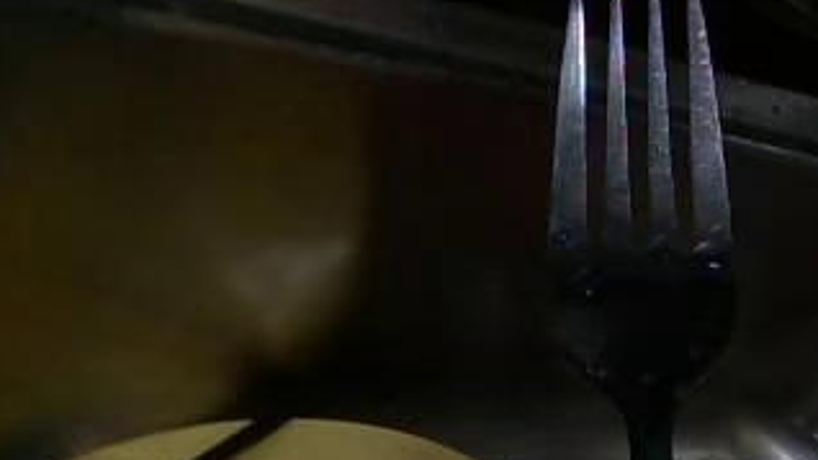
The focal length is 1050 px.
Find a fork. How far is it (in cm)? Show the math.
Pixel: (636, 242)
Edge pixels: (568, 352), (724, 343)
Apparent size = √((724 − 568)² + (352 − 343)²) = 156 px
Actual size ≈ 1.8 cm
Distance from the camera = focal length × actual size / apparent size = 1050 × 1.8 / 156 = 12.1 cm
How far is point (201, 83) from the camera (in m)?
0.31
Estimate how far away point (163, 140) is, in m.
0.31
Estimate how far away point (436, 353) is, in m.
0.42
